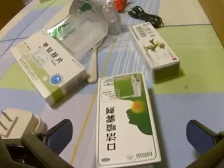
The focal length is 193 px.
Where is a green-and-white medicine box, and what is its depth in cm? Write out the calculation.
Position in the image: (126, 122)
Edge pixels: (96, 125), (153, 116)
Span in pixels = √((153 − 96)² + (125 − 116)²) = 58 px
Actual span ≈ 5.6 cm
Distance from the camera = focal length × actual span ÷ span in pixels = 193 × 5.6 ÷ 58 = 18.6 cm
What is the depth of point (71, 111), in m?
0.242
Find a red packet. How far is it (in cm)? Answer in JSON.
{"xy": [121, 1], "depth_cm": 42.9}
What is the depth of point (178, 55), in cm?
29.2
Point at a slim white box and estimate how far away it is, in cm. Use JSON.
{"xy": [156, 49], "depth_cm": 26.5}
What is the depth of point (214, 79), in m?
0.244
